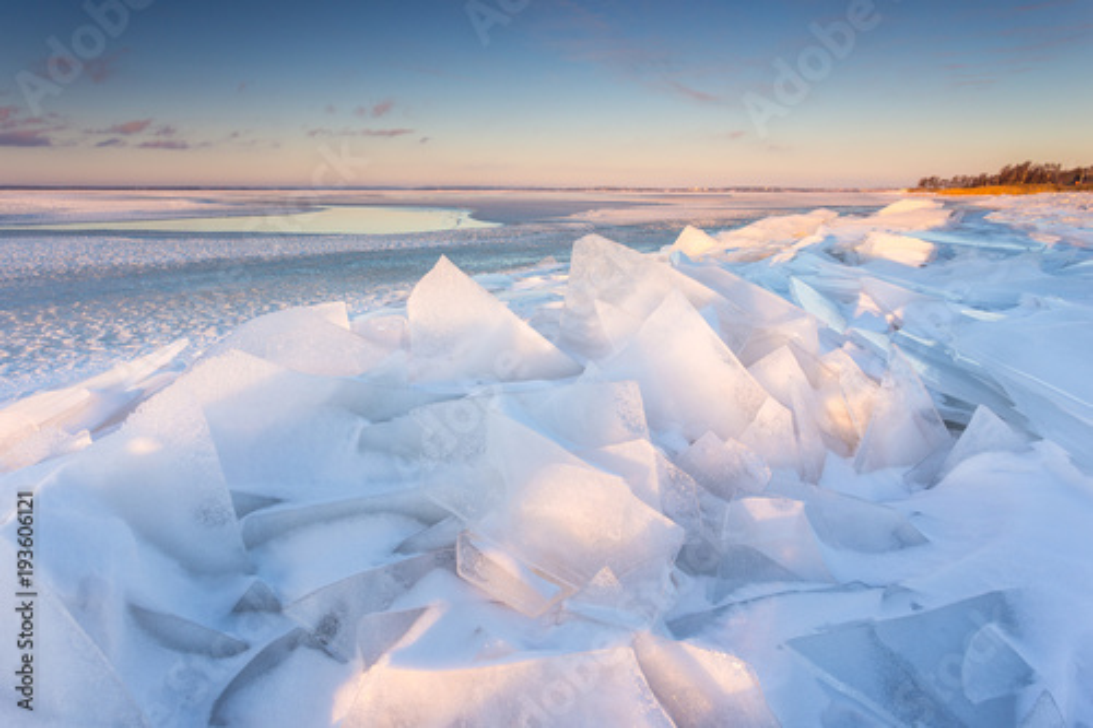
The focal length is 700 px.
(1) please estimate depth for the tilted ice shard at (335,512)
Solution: 4.6 feet
